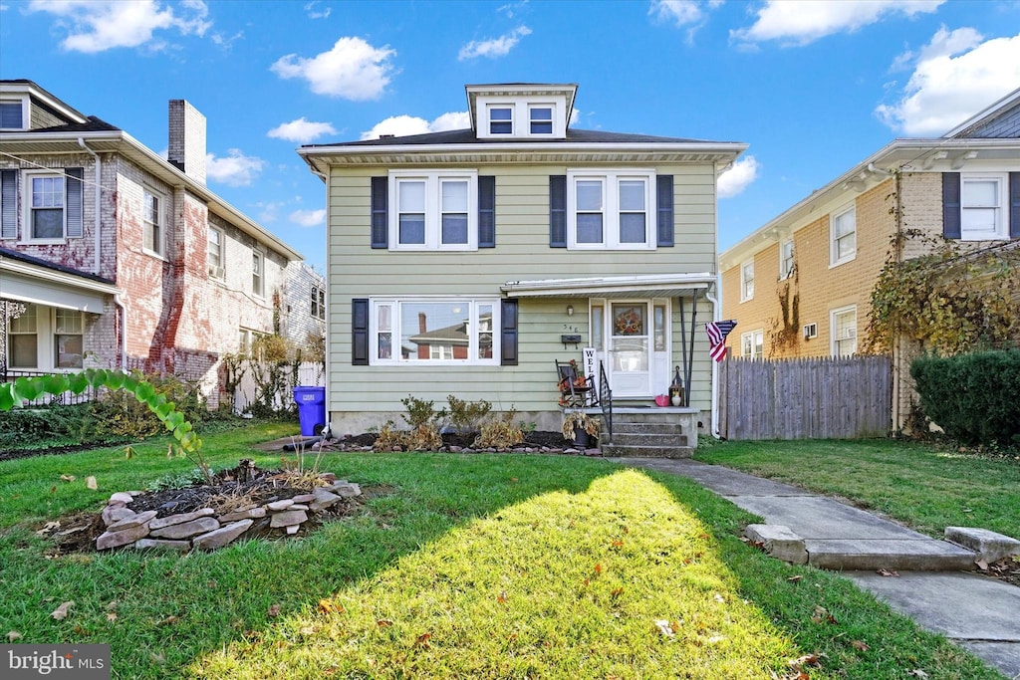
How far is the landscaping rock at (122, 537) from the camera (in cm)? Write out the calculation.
Edges: (95, 541), (149, 532)
Actual size ≈ 36.1 cm
Size in the image = √((149 − 95)² + (541 − 532)²) = 55 px
Focal length ≈ 510 px
Distance = focal length × actual size ÷ size in the image = 510 × 36.1 ÷ 55 = 334.7 cm
